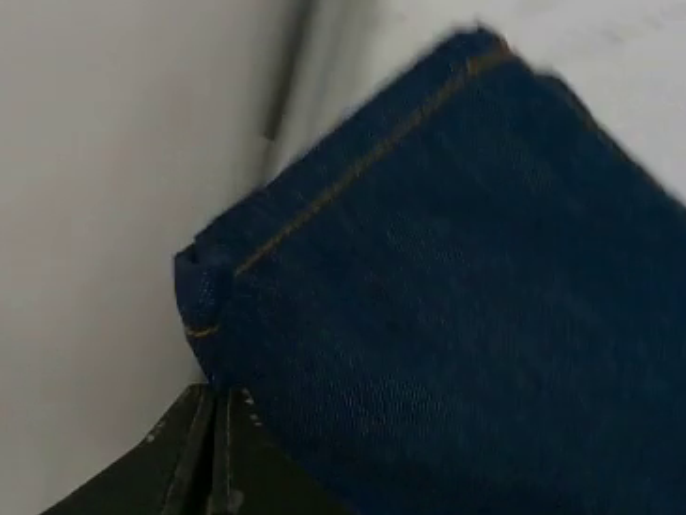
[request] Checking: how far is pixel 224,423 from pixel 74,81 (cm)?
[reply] 31.7 cm.
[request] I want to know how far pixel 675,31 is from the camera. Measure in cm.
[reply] 39.9 cm.
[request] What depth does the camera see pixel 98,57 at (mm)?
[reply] 385 mm.
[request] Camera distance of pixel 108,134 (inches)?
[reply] 15.2 in.
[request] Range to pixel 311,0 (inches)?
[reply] 18.1 in.
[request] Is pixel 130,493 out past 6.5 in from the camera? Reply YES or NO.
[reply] NO.
